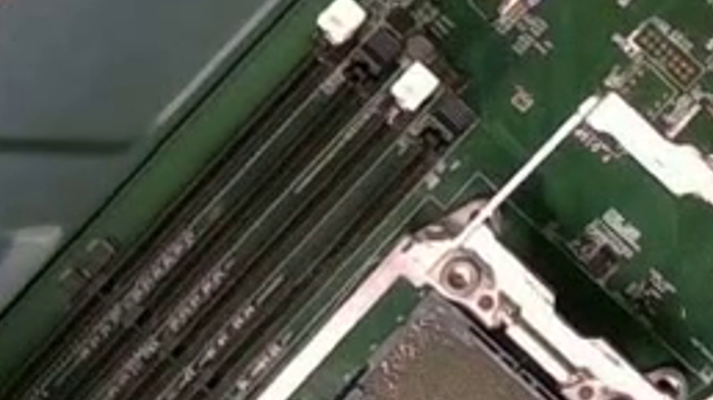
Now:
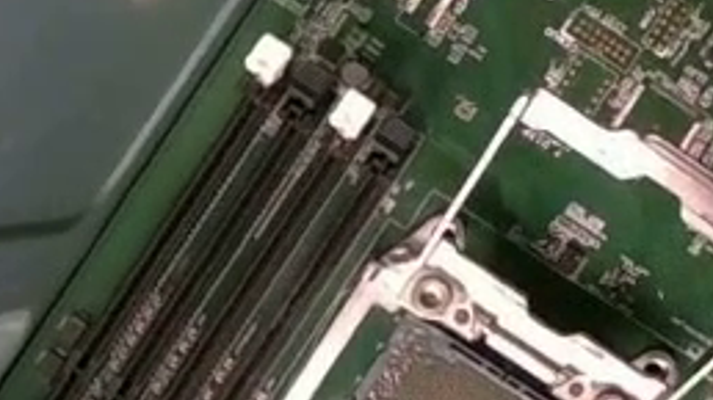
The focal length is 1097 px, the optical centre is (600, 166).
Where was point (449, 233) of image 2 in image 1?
[488, 219]
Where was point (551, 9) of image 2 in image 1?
[622, 16]
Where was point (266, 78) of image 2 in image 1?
[336, 37]
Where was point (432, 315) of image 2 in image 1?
[457, 297]
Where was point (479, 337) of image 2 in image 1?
[499, 326]
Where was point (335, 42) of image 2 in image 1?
[406, 13]
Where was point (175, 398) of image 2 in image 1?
[191, 337]
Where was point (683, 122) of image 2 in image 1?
out of view
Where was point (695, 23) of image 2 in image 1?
out of view
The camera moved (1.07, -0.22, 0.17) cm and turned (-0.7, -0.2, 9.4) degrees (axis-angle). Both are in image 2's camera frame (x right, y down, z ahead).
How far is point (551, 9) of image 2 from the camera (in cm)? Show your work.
Same point in image 1: (622, 16)
Lens distortion: small
With the camera's turn undone = (622, 16) rotated by (0.7, 0.2, -9.4) degrees = (600, 0)
Parallax in x = 600 - 551 = 49 px
Pixels from centre = 600 - 600 = 0 px
Depth = (focal length * move right - pixels from centre * move ahead) / parallax = (1097 * 1.07 - 0 * 0.17) / 49 = (1173.79 - 0) / 49 = 1173.79 / 49 = 24.0 cm
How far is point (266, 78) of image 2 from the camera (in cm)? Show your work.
Same point in image 1: (336, 37)
Lens distortion: small
With the camera's turn undone = (336, 37) rotated by (0.7, 0.2, -9.4) degrees = (321, 68)
Parallax in x = 321 - 266 = 55 px
Pixels from centre = 321 - 600 = -279 px
Depth = (focal length * move right - pixels from centre * move ahead) / parallax = (1097 * 1.07 - (-279) * 0.17) / 55 = (1173.79 - (-47.43)) / 55 = 1221.22 / 55 = 22.2 cm
